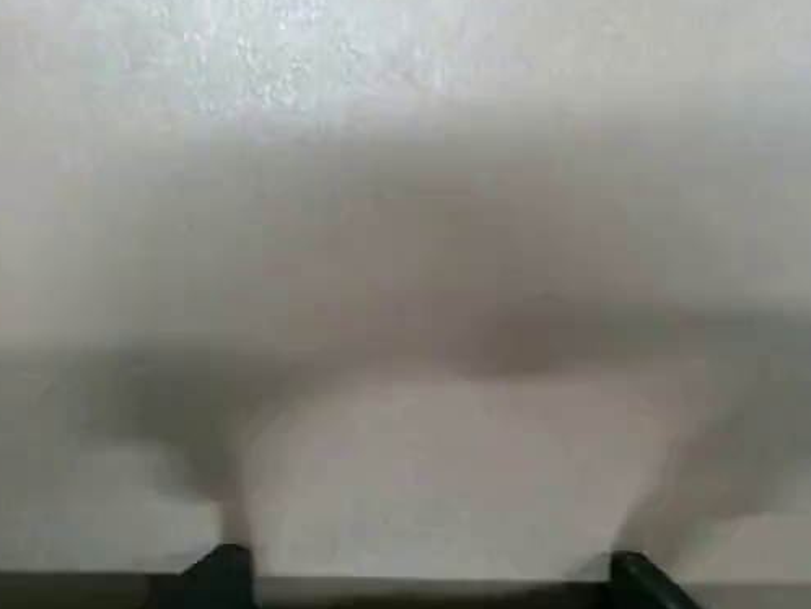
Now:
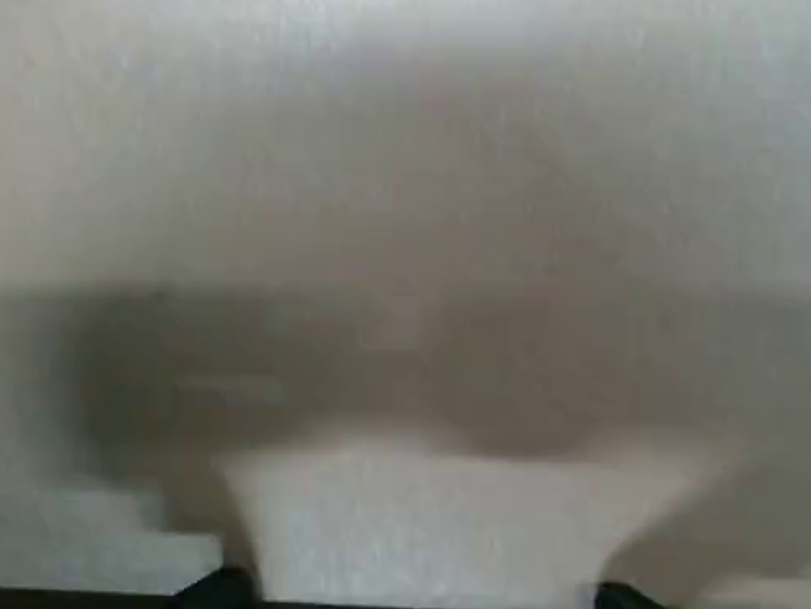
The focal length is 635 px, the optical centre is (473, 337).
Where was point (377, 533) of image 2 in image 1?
out of view
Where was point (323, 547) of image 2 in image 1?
out of view
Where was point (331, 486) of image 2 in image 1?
out of view
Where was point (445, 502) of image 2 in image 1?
out of view
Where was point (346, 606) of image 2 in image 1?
out of view
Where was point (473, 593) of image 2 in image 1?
out of view
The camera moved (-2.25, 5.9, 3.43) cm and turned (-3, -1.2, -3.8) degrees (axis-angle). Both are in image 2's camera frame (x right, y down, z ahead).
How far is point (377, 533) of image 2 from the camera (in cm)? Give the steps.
Match in image 1: out of view, so can't triangulate
Depth ≈ 12.6 cm
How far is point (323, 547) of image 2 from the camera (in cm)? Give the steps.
Match in image 1: out of view, so can't triangulate
Depth ≈ 12.7 cm
